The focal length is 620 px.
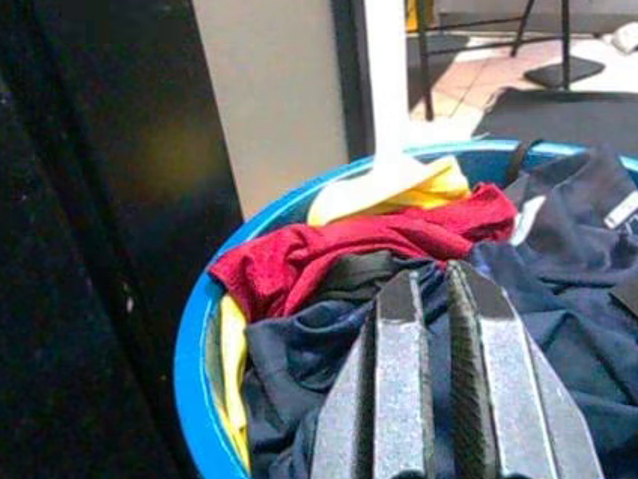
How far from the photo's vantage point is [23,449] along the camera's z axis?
0.261 meters

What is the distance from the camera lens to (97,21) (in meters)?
0.282

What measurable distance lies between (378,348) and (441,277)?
0.232 metres

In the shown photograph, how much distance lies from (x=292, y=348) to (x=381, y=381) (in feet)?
0.730

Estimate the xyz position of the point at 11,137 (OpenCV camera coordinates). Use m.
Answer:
(-0.114, -0.038, 0.234)

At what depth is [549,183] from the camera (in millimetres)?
406

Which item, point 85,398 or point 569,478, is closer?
point 569,478

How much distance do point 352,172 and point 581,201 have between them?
5.87 inches

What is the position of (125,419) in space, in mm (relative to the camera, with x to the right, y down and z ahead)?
(-93, 86, 305)

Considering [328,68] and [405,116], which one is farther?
[405,116]

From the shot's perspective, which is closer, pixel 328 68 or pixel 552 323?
pixel 552 323

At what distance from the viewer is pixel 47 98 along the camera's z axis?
265mm

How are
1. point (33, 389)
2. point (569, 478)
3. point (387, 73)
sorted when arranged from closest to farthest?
1. point (569, 478)
2. point (33, 389)
3. point (387, 73)

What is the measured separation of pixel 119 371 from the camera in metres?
0.296

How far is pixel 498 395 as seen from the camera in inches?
2.93

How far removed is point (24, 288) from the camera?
0.248 metres

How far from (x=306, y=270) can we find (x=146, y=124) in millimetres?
114

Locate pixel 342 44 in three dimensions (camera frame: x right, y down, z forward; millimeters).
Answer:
(42, -354, 1104)

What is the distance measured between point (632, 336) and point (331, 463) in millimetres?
246

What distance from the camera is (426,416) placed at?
76mm

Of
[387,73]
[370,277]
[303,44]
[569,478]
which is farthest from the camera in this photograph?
[387,73]

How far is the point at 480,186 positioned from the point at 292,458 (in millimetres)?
210

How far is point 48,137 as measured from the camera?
269 millimetres
